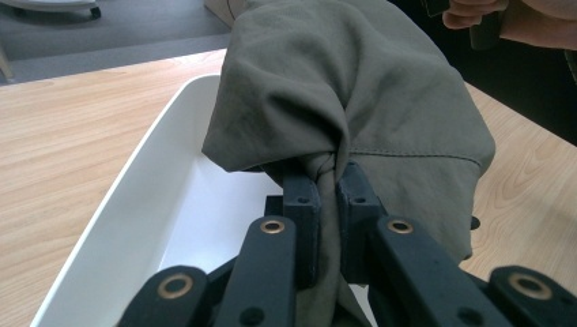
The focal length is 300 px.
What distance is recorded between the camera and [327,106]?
9.4cm

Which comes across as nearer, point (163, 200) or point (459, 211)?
point (459, 211)

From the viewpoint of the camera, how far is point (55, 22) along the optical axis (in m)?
1.542

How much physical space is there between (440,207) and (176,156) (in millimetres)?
235

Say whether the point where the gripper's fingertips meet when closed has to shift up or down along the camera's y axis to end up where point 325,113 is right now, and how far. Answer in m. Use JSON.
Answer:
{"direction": "up", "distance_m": 0.023}

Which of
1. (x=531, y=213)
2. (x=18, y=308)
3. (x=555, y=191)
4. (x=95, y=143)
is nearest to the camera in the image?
(x=18, y=308)

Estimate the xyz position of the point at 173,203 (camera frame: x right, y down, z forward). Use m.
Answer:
(-0.113, 0.039, 0.289)

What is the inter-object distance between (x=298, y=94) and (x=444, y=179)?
0.064 metres

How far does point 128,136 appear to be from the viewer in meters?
0.337

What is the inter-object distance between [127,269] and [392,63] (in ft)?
0.721

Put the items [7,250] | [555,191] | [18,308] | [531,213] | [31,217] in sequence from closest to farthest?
[18,308]
[7,250]
[31,217]
[531,213]
[555,191]

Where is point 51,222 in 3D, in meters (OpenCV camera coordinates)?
(-0.207, 0.052, 0.255)

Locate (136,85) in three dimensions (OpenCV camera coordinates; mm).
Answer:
(-209, -107, 403)

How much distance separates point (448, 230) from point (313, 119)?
61 millimetres

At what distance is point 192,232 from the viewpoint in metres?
0.275

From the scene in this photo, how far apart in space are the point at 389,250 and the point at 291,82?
60 mm

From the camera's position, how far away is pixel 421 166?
0.114 m

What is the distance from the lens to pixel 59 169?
0.291m

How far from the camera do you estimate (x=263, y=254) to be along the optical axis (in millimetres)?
64

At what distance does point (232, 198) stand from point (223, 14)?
1872 millimetres

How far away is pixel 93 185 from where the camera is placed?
0.287m

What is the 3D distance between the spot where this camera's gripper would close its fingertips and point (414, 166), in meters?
0.040

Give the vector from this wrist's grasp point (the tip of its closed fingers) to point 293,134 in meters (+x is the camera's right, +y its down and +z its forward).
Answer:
(-0.008, -0.017, -0.020)

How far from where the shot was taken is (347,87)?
0.380ft

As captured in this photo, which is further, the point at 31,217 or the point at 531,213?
the point at 531,213

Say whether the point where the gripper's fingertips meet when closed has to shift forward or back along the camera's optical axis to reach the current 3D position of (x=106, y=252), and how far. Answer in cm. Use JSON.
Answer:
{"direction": "forward", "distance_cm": 6.7}

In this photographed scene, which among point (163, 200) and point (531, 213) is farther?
point (531, 213)
